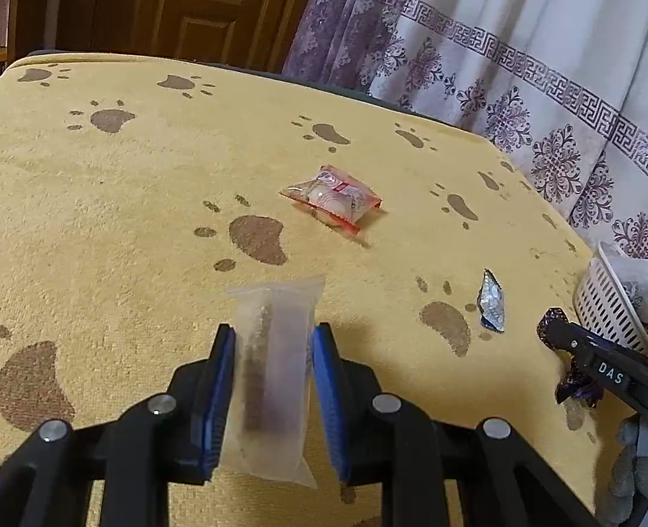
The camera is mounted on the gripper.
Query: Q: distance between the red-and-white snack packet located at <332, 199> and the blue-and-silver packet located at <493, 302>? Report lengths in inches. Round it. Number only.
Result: 6
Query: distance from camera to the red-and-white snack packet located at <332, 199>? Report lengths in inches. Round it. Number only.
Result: 10
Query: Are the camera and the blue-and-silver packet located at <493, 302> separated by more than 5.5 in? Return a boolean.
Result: true
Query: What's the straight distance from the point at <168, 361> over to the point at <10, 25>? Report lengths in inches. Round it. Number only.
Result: 41
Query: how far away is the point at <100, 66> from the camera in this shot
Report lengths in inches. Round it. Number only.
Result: 13
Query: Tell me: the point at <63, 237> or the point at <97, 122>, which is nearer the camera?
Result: point at <63, 237>
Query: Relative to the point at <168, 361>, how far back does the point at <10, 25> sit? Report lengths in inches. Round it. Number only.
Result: 15
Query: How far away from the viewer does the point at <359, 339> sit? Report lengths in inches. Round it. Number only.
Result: 8
